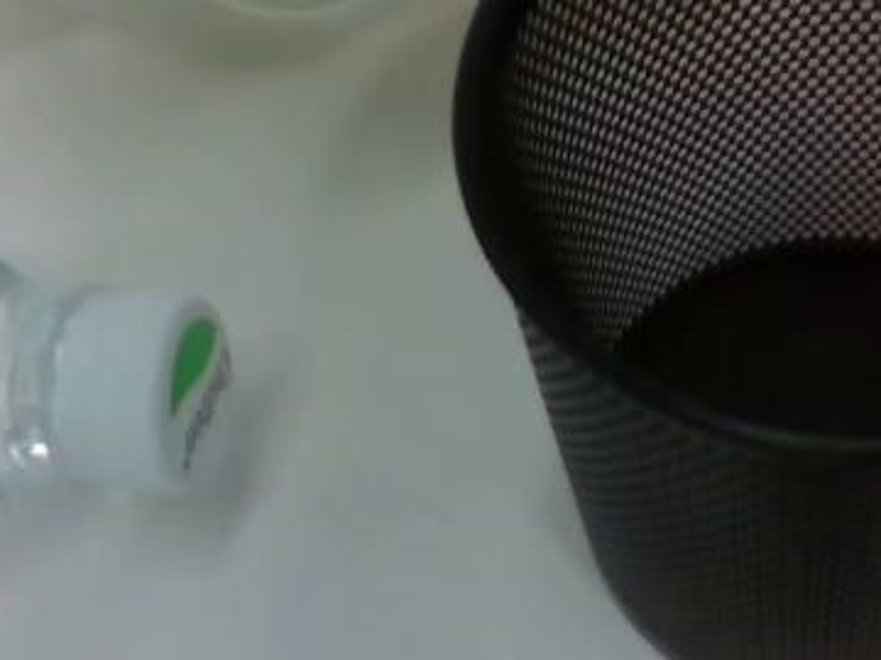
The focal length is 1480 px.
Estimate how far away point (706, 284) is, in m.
0.253
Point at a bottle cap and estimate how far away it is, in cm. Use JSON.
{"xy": [143, 382], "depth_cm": 22.8}
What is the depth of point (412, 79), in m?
0.297
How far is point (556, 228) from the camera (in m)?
0.206
